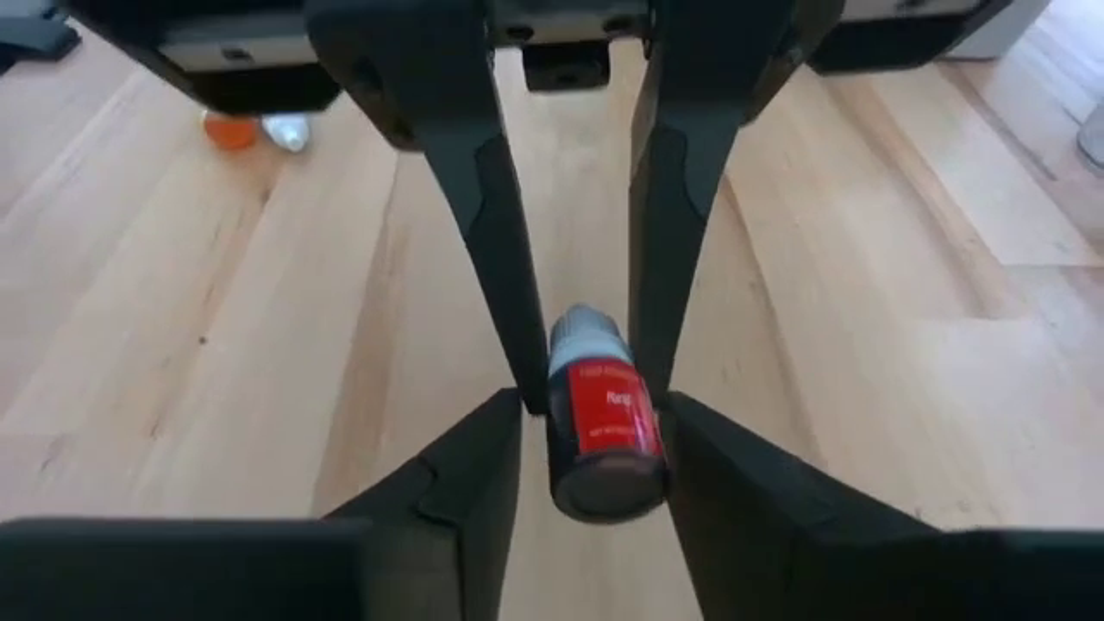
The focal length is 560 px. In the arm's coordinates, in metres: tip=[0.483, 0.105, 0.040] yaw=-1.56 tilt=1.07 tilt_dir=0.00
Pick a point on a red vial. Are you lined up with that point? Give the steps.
Red vial: at (602, 423)
Where the gripper would land if lowered vertically: (601, 409)
Gap right in the image ≈ -0.002 m
Gap up in the image ≈ -0.013 m
Image right, in the arm's axes = (cos(yaw), sin(yaw)) = (cos(-1.56), sin(-1.56)) = (0.011, -1.000)
Image up, in the arm's axes = (-sin(yaw), cos(yaw)) = (1.000, 0.011)
Move = gap right × image right + gap up × image up = -0.002 × (0.011, -1.000) + (-0.013) × (1.000, 0.011) = (-0.013, 0.002) m
Goal = tip + move = (0.483, 0.105) + (-0.013, 0.002) = (0.470, 0.107) m
Length of the move = √((-0.013)² + 0.002²) = 0.013 m
Lined up (within 0.02 m)? 0.013 < 0.02, so yes
